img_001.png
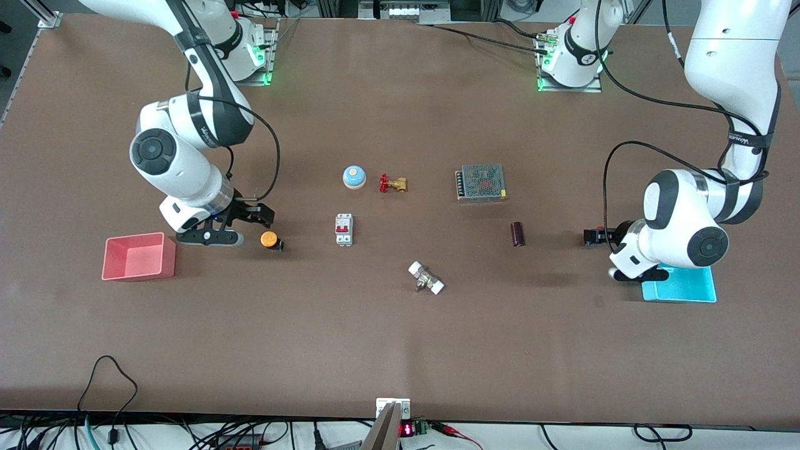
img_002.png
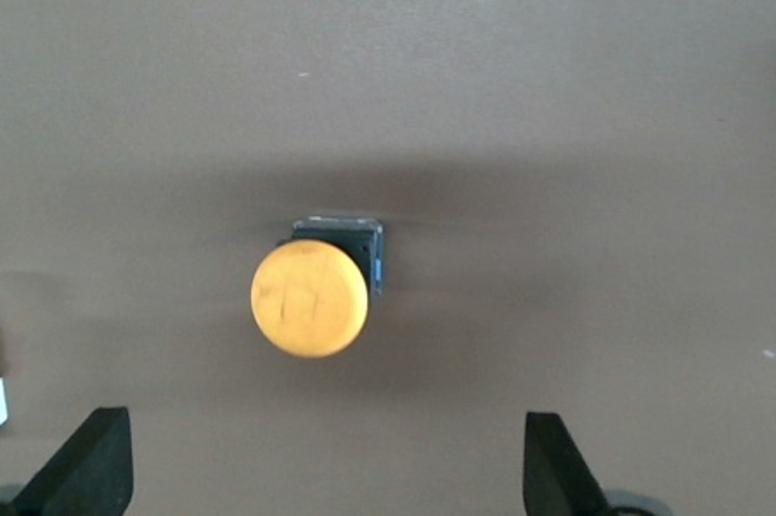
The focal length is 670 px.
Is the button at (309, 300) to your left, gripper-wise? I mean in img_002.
yes
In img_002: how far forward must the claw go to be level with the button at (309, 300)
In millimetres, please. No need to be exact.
around 59 mm
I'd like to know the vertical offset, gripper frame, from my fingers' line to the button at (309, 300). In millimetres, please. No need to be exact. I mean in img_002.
16 mm up
